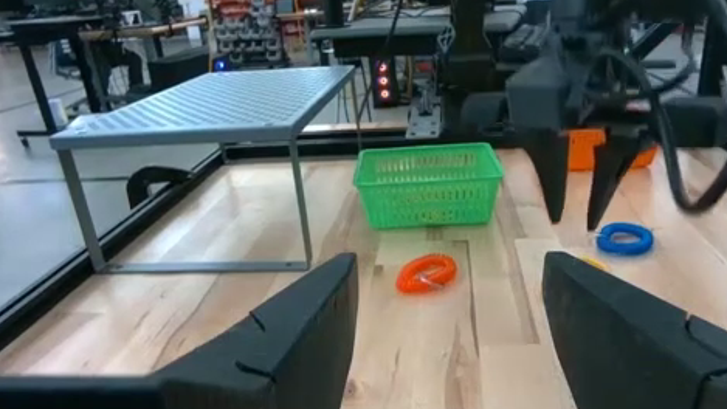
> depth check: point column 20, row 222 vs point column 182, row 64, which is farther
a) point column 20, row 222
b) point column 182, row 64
b)
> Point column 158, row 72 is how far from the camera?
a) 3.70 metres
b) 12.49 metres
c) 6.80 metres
a)
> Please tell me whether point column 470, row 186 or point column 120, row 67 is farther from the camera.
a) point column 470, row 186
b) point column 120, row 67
b)
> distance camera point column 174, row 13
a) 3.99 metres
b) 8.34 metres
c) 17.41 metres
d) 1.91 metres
a)
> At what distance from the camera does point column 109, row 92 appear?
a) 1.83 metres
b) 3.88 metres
b)
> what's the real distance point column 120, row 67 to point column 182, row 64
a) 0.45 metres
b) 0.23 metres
a)
